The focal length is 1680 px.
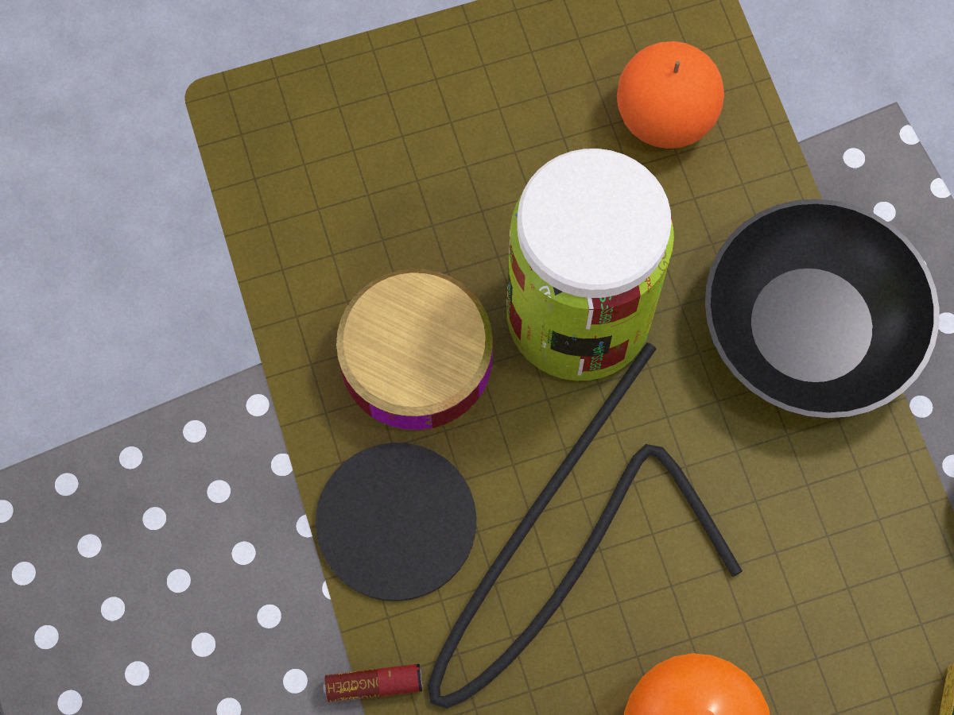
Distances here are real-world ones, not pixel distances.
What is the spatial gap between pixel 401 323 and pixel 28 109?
3.141ft

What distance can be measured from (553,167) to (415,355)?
141 mm

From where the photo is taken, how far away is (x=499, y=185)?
97.4 cm

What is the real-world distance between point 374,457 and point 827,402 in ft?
0.817

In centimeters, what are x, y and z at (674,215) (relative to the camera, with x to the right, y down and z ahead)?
(11.4, -8.2, 96.8)

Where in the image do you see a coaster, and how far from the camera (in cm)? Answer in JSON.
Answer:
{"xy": [396, 521], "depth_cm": 90.6}

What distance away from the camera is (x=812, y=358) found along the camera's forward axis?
936 millimetres

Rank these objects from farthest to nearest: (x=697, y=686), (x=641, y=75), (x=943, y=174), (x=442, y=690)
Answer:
(x=943, y=174)
(x=641, y=75)
(x=442, y=690)
(x=697, y=686)

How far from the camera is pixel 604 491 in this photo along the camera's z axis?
0.915 meters

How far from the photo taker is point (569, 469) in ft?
2.997

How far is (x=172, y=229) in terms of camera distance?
66.56 inches

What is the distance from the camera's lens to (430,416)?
90.1 cm

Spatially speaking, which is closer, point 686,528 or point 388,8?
point 686,528

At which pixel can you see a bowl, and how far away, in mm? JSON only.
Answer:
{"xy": [822, 308], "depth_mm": 945}

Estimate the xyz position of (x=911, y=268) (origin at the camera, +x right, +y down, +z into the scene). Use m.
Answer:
(0.240, -0.049, 0.927)

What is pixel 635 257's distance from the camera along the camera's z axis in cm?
80.9

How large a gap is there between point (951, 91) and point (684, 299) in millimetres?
906

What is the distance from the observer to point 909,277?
0.930 metres
